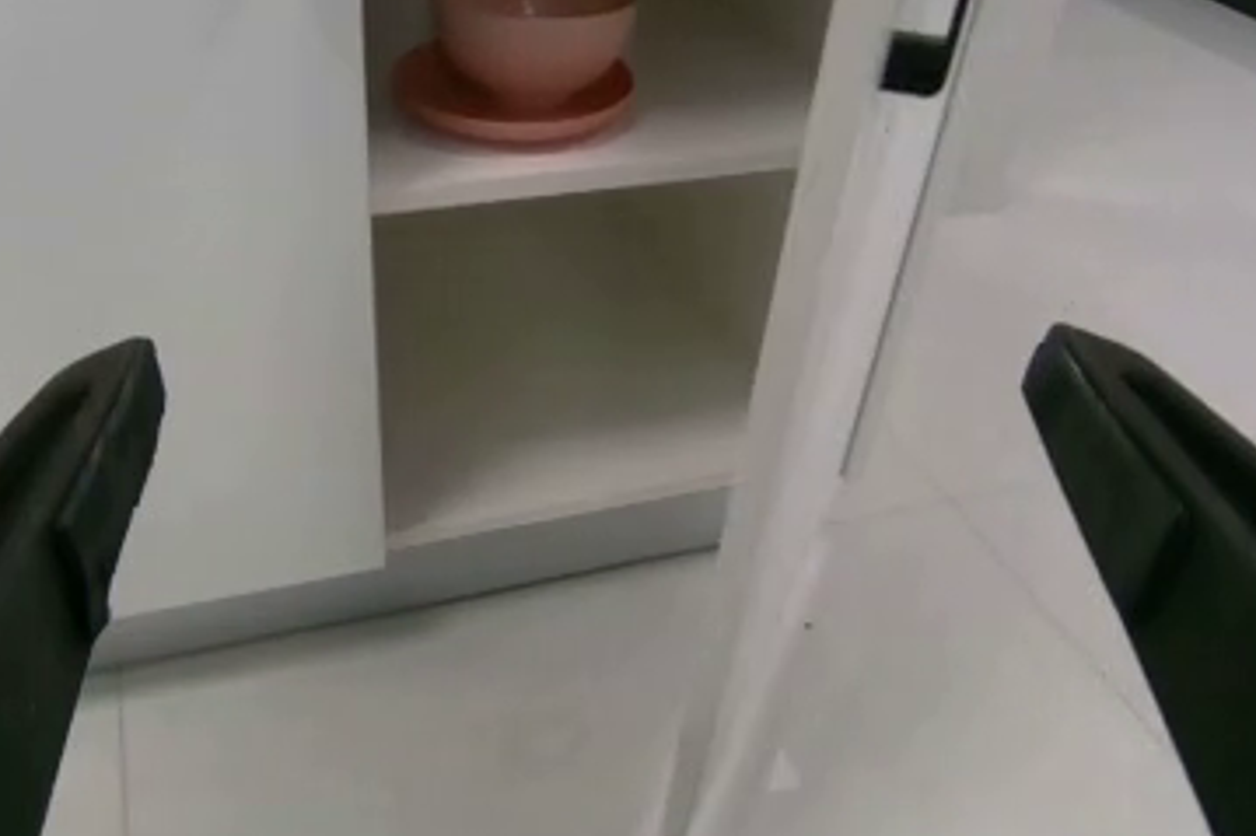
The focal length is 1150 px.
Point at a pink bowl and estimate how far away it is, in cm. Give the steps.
Pixel: (519, 54)
Edge pixels: (439, 34), (628, 34)
Apparent span = 628 - 439 = 189 px
Physical span ≈ 11.9 cm
Depth = focal length × physical span / apparent span = 1150 × 11.9 / 189 = 72.4 cm
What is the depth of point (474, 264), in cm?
107.5
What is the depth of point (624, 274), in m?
1.078
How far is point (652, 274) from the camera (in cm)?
108.0
